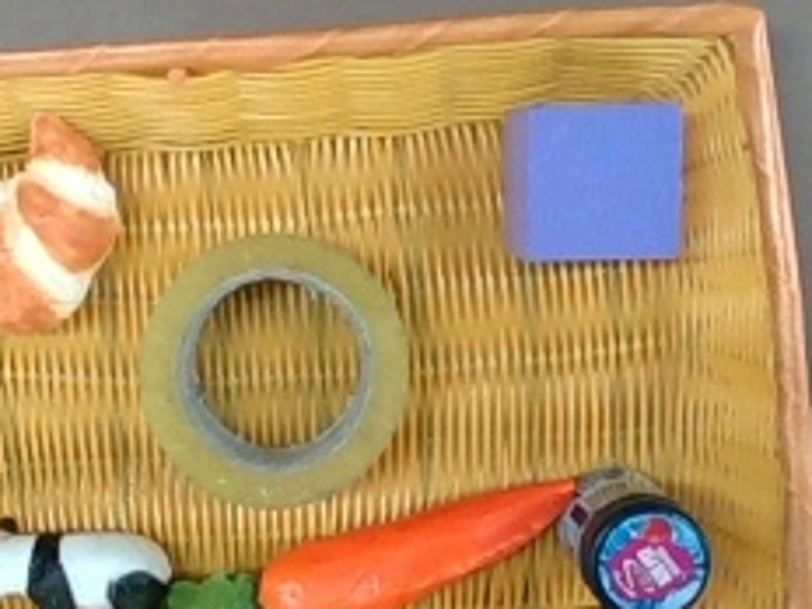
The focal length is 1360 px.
Find the real distance, not the image one, between the purple block at pixel (x=593, y=169) and the small jar at pixel (x=631, y=544).
=> Approx. 145 millimeters
Find the real distance, not the image one, between the toy panda at pixel (x=64, y=572) and the carrot at pixel (x=351, y=579).
=> Approx. 123 millimeters
Find the real distance, not the image one, between the croissant at pixel (x=12, y=250) and the tape at pixel (x=267, y=477).
=> Approx. 140 millimeters
Can I get the width of the purple block?
=> Approx. 68 millimeters
What does the tape measure across?
=> Approx. 109 millimeters
